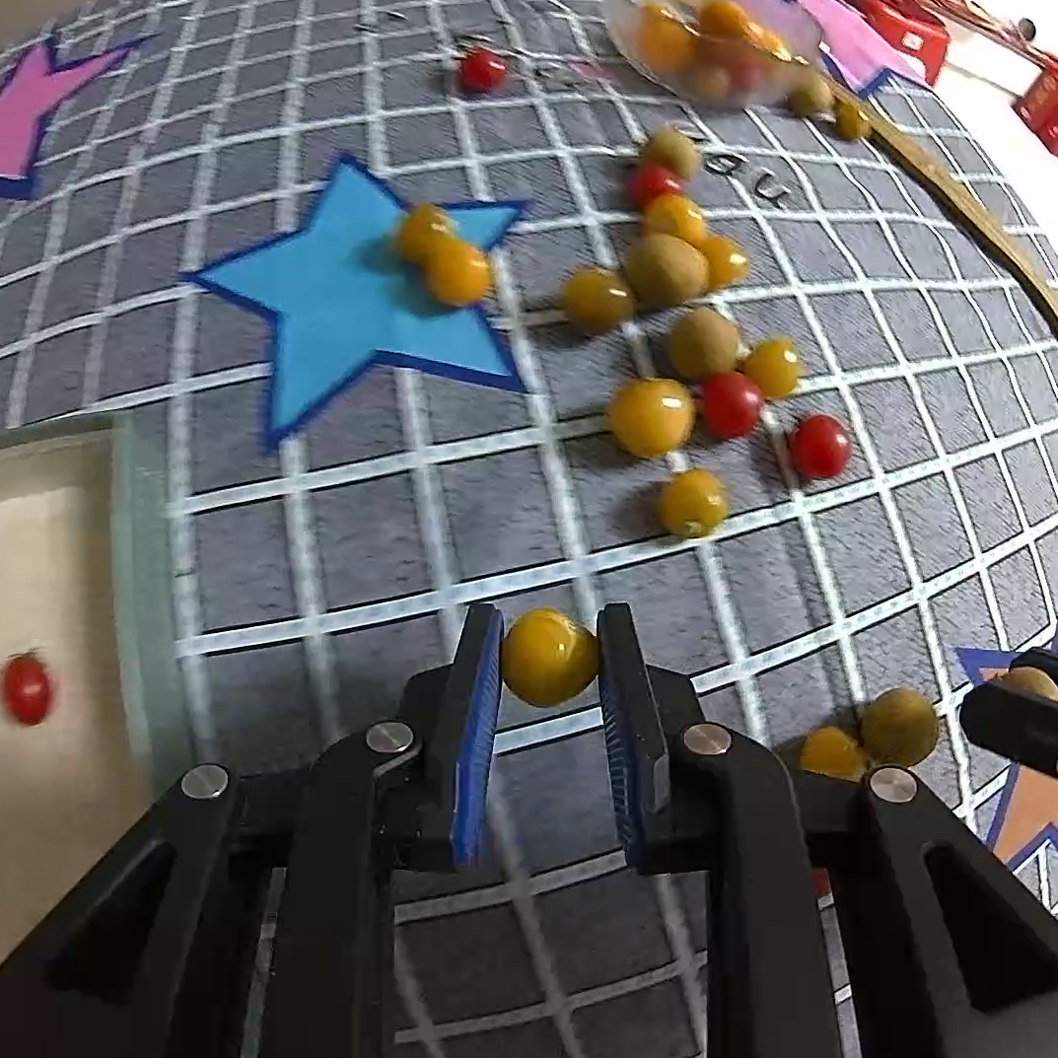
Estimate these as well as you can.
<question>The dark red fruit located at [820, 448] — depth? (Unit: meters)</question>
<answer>About 0.182 m</answer>
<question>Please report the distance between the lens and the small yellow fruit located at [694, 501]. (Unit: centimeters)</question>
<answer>About 16.8 cm</answer>
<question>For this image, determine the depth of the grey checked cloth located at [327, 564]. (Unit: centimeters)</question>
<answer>About 16.3 cm</answer>
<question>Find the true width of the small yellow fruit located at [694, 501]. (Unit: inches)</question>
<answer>About 0.8 in</answer>
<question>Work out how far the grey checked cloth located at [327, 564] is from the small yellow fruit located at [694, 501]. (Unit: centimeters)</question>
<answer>About 10.5 cm</answer>
